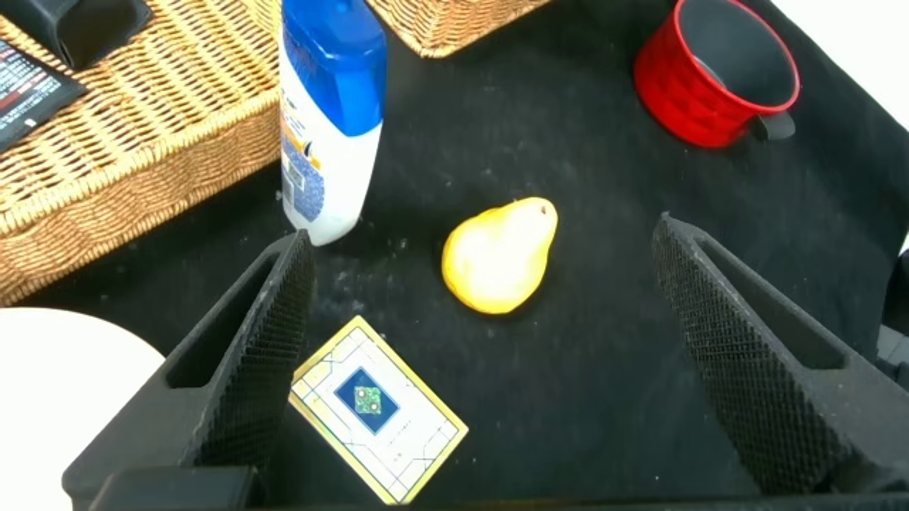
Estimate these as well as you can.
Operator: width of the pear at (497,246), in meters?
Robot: About 0.063 meters.
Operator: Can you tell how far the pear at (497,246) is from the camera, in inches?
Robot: About 11.2 inches.
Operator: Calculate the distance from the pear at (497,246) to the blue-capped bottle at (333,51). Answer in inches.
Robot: About 6.1 inches.
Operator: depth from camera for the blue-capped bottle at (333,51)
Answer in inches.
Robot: About 6.5 inches.
